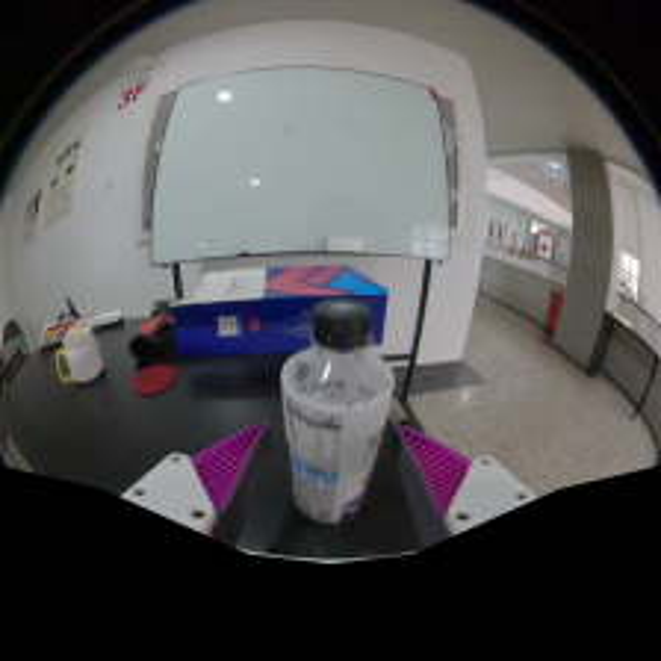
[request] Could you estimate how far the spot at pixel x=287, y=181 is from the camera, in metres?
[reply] 0.81
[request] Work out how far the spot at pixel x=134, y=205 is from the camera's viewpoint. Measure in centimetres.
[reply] 102
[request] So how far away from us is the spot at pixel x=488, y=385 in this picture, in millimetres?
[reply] 1730
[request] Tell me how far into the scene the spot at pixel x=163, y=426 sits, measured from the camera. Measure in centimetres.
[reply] 27
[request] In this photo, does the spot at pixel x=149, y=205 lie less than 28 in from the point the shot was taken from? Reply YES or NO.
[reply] NO.
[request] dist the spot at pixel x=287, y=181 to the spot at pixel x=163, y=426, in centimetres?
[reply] 86
